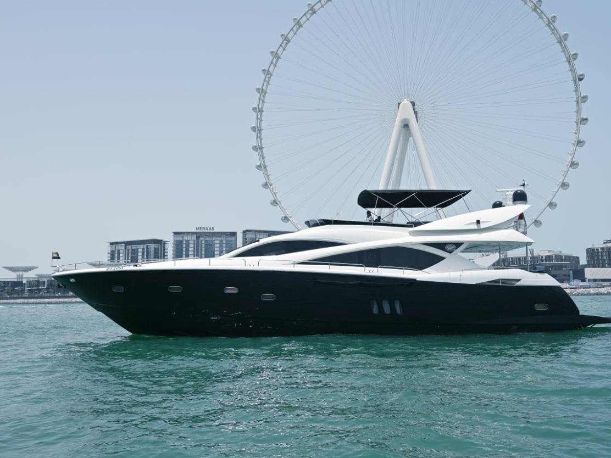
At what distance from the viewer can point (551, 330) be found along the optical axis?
17.6 metres

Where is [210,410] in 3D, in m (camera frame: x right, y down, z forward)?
(-1.48, 2.84, 8.33)

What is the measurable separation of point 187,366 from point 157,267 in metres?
4.61

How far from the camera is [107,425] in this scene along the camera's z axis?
7776 mm

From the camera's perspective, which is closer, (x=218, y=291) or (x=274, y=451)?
(x=274, y=451)

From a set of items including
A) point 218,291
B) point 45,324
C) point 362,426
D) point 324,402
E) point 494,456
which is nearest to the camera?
point 494,456

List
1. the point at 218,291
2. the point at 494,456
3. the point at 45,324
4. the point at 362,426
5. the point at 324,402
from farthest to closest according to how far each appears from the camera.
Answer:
1. the point at 45,324
2. the point at 218,291
3. the point at 324,402
4. the point at 362,426
5. the point at 494,456

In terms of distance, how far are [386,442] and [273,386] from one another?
373cm

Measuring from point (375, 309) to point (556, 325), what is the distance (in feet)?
21.4

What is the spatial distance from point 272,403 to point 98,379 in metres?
4.66

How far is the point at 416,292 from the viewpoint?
16356mm

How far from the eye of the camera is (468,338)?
16536mm

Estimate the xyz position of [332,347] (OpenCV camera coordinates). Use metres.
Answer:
(0.73, 3.21, 14.21)

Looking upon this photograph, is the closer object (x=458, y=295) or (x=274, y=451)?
(x=274, y=451)

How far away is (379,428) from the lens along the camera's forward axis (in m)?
7.05

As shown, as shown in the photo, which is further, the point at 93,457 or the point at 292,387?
the point at 292,387

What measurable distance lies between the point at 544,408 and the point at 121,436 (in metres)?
6.11

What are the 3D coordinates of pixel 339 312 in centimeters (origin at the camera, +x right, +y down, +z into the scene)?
(105, 258, 1617)

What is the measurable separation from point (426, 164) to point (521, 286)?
7.50 meters

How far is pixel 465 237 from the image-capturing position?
17.4m

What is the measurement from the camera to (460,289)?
16.6 m

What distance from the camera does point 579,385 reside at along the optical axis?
30.5 ft

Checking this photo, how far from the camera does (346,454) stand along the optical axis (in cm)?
610
